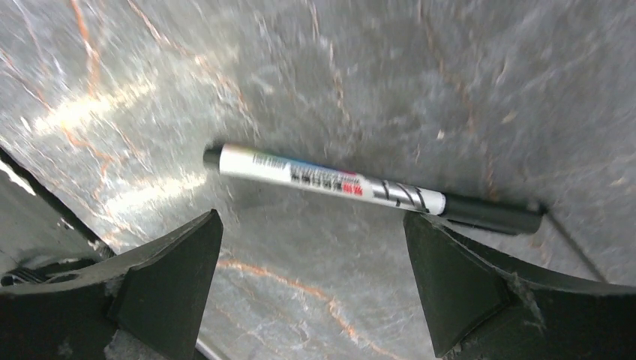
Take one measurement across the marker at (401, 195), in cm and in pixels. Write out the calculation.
Real size ≈ 15.1 cm
Edge pixels: (204, 154), (539, 224)
Size in pixels = √((539 − 204)² + (224 − 154)²) = 342 px
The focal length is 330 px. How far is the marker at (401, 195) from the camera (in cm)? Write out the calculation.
Distance from the camera = focal length × real size ÷ size in pixels = 330 × 15.1 ÷ 342 = 14.6 cm
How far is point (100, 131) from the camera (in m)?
0.141
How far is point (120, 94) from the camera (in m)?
0.128
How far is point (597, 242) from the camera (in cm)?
15.0
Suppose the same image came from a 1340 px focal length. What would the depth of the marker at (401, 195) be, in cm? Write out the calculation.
Distance from the camera = focal length × real size ÷ size in pixels = 1340 × 15.1 ÷ 342 = 59.2 cm
